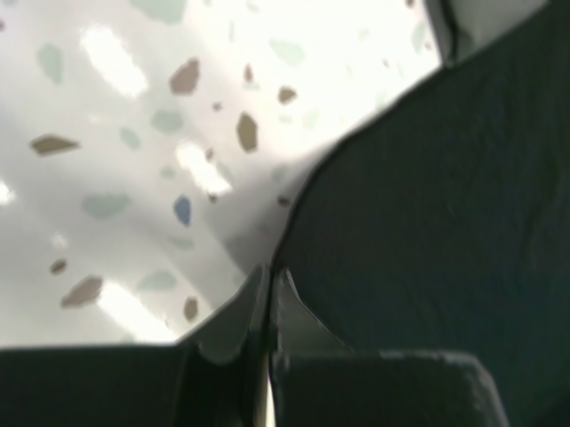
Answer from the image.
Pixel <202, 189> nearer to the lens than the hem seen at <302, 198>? Yes.
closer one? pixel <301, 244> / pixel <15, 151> Pixel <15, 151>.
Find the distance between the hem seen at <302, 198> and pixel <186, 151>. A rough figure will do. 8 cm.
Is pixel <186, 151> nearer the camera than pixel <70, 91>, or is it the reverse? Pixel <70, 91>.
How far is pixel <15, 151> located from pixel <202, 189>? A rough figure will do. 8 cm.
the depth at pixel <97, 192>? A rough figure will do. 17 cm.
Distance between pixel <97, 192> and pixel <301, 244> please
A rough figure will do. 12 cm.
